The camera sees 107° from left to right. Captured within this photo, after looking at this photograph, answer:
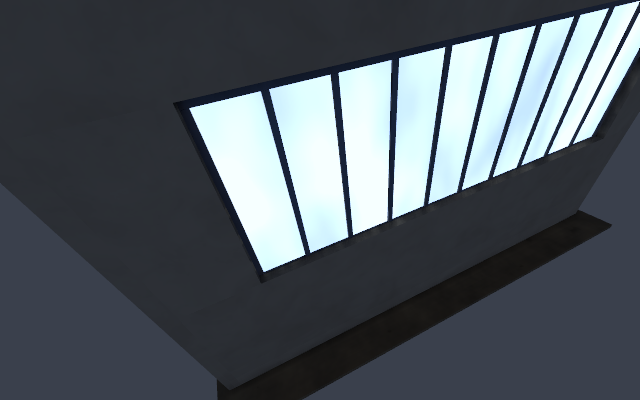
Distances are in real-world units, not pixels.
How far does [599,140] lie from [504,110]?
1.429m

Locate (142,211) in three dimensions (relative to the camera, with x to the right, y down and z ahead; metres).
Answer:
(-0.733, 0.047, 0.994)

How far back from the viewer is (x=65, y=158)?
812 millimetres

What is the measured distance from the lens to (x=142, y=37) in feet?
2.408

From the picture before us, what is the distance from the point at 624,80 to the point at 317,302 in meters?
3.050

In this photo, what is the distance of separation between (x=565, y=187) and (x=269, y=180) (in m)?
2.994

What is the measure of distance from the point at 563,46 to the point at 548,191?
1383 mm

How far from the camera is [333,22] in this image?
90.7 cm

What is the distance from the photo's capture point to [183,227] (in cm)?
109.9

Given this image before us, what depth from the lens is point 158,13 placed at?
2.365 feet

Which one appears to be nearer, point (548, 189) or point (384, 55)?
point (384, 55)

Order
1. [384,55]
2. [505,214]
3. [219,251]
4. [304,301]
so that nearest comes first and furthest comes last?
[384,55] → [219,251] → [304,301] → [505,214]

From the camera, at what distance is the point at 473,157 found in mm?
1751

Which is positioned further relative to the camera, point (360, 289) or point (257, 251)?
point (360, 289)

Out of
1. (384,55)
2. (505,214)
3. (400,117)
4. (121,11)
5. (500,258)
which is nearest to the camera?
(121,11)

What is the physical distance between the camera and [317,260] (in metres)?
1.566

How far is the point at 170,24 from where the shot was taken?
0.743 meters

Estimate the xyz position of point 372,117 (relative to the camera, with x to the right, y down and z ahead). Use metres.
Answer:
(0.276, -0.433, 1.264)

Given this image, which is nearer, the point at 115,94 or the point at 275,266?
the point at 115,94

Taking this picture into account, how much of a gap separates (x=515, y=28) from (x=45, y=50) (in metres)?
1.996

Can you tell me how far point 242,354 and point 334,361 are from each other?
2.534 ft

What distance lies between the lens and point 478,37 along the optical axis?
48.98 inches

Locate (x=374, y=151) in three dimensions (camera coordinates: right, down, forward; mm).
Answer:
(313, -278, 1383)
